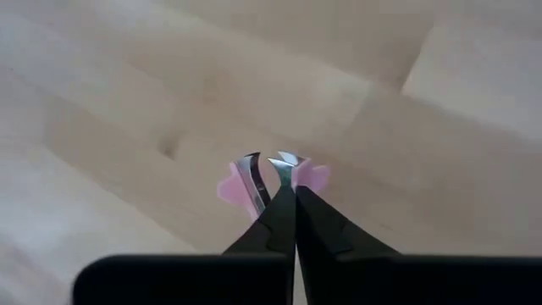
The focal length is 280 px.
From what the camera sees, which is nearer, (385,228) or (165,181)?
(385,228)

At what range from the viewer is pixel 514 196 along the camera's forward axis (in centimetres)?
12.6

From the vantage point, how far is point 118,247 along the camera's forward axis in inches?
8.05

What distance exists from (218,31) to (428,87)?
0.413 ft

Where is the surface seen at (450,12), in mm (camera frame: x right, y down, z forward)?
(89, -68, 133)

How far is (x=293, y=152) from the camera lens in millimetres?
160

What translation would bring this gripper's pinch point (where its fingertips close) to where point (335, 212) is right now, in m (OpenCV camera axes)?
(0.009, 0.000, -0.028)

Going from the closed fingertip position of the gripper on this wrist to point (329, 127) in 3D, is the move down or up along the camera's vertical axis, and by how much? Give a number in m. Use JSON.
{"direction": "up", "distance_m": 0.031}

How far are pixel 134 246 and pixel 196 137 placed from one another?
0.095m

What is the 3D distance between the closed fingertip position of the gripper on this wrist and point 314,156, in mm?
51

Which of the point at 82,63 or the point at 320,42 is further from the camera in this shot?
the point at 82,63

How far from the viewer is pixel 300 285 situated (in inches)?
6.31

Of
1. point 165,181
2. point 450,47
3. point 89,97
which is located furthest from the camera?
point 89,97

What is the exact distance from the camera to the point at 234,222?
17.3cm

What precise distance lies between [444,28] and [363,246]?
12.7 centimetres

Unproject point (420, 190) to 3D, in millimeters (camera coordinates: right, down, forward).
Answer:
(77, 20, 139)

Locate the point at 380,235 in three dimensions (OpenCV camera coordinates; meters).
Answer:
(0.059, 0.045, 0.145)

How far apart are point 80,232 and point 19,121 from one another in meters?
0.115

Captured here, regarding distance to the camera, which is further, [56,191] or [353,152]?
[56,191]

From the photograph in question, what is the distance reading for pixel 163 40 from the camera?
0.187 metres

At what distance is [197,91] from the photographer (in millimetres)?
180

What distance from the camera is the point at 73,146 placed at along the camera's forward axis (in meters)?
0.217

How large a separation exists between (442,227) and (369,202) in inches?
1.41

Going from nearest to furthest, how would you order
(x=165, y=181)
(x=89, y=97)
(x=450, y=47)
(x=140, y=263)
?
(x=140, y=263) → (x=450, y=47) → (x=165, y=181) → (x=89, y=97)

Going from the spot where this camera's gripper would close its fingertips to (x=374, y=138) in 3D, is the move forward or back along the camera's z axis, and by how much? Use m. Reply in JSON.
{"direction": "forward", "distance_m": 0.036}

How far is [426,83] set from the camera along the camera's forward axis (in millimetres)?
137

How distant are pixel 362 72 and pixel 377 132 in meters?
0.033
